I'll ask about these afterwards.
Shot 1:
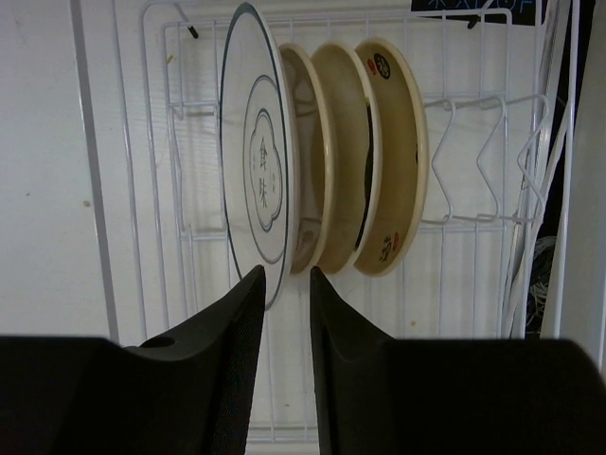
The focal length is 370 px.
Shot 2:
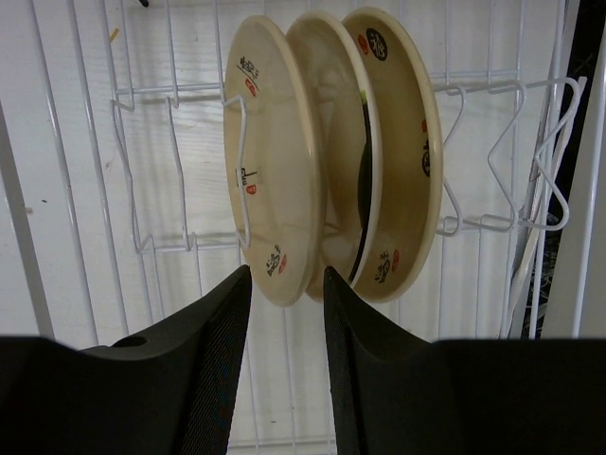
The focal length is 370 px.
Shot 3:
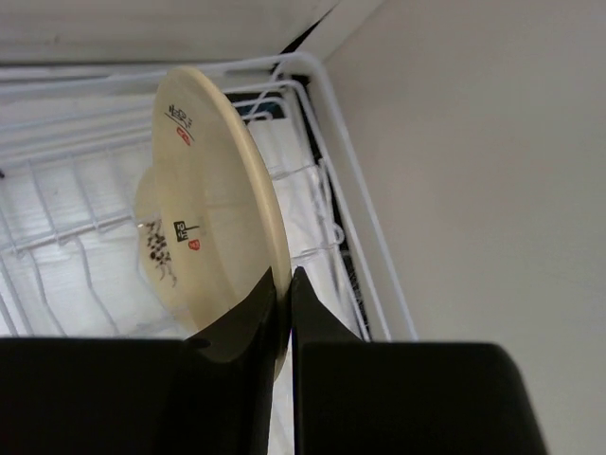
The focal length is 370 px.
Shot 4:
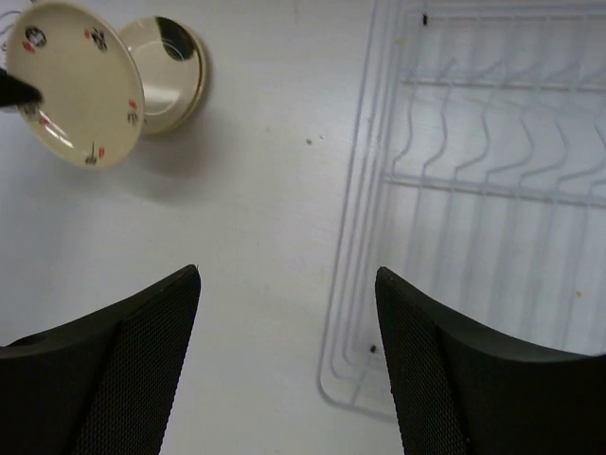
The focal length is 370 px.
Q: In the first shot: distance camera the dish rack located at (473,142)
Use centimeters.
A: 32.1 centimetres
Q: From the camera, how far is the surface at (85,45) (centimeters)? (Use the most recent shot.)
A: 34.4 centimetres
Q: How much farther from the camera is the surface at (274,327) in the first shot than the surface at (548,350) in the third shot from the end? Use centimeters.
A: 31.6 centimetres
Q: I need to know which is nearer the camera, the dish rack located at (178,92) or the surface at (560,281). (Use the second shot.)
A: The dish rack located at (178,92)
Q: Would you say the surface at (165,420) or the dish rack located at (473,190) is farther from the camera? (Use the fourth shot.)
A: The dish rack located at (473,190)
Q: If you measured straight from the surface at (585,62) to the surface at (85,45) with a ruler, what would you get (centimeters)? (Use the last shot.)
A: 47.6 centimetres
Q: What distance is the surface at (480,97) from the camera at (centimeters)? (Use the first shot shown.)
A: 31.4 centimetres
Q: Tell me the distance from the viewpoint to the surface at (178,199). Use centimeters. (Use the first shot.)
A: 33.5 centimetres
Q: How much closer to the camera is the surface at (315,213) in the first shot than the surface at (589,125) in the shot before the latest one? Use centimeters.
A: 4.9 centimetres
